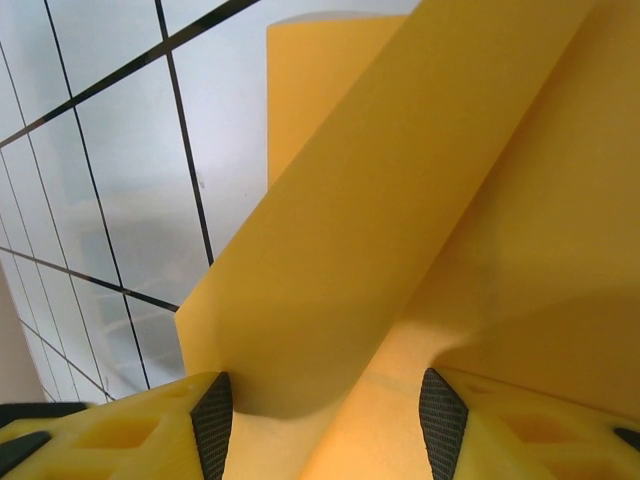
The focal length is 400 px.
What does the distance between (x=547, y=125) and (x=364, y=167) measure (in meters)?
0.030

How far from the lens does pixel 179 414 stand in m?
0.069

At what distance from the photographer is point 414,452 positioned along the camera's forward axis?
10.1 cm

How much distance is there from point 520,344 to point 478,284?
14 millimetres

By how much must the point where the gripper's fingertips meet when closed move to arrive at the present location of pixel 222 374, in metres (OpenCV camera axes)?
(-0.023, -0.006, -0.006)

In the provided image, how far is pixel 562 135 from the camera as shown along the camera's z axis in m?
0.062

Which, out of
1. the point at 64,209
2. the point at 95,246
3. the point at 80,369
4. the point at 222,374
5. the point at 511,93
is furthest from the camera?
the point at 80,369

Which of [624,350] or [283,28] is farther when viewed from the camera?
[283,28]

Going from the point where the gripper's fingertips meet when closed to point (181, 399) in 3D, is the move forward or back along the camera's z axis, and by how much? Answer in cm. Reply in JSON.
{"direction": "back", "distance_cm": 1.8}

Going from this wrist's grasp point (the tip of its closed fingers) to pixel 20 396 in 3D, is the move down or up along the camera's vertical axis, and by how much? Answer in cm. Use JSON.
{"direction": "down", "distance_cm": 17.8}

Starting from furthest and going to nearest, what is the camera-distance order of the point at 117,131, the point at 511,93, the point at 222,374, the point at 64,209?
1. the point at 64,209
2. the point at 117,131
3. the point at 222,374
4. the point at 511,93

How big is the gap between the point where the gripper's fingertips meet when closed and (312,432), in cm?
1.7

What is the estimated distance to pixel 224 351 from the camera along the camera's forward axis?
0.091 metres

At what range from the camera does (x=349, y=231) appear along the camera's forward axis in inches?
2.89

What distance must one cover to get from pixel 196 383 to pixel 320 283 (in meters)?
0.034

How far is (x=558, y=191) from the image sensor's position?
65 mm

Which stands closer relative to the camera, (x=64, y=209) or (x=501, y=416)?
(x=501, y=416)

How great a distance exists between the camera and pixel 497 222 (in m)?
0.073

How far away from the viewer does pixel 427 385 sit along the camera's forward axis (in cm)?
8.9

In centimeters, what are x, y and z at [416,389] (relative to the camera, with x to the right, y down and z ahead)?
(2.4, 3.5, 9.6)

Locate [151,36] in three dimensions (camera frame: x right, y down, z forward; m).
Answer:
(-0.057, -0.071, 0.133)

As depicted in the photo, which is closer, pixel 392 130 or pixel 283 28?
pixel 392 130

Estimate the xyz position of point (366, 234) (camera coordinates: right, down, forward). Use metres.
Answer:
(0.009, -0.002, 0.073)

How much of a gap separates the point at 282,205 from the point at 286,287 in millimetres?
17

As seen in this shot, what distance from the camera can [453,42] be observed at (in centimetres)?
6.2

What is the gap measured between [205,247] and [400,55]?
10.3 centimetres
